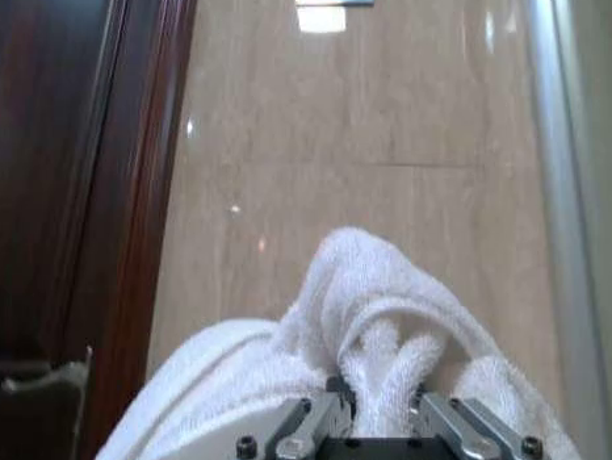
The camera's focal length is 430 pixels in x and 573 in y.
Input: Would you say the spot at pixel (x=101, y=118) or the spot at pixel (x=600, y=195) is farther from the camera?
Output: spot at pixel (x=101, y=118)
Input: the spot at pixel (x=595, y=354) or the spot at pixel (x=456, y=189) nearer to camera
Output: spot at pixel (x=595, y=354)
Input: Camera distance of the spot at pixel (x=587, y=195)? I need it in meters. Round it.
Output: 0.67
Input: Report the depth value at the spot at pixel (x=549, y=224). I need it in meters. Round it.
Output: 0.67
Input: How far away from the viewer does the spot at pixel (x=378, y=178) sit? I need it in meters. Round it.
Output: 0.74
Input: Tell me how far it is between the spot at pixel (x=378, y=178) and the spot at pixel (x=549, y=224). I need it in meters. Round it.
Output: 0.29
